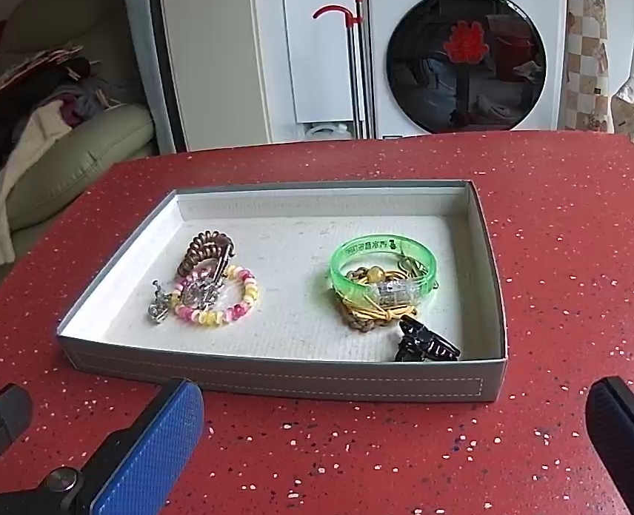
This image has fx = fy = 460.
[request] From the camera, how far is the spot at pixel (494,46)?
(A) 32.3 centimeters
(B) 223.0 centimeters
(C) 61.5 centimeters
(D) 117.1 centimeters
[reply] (D)
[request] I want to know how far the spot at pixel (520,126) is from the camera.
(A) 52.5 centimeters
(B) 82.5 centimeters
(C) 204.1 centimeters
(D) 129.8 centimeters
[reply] (D)
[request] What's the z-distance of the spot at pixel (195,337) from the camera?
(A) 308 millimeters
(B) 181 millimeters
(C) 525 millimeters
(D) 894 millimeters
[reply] (A)
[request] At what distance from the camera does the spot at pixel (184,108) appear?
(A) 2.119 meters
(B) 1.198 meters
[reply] (B)
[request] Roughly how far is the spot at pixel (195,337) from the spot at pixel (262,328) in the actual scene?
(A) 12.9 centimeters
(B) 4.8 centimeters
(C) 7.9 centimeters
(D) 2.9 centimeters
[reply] (B)
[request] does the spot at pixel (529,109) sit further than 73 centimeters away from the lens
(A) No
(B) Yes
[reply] (B)
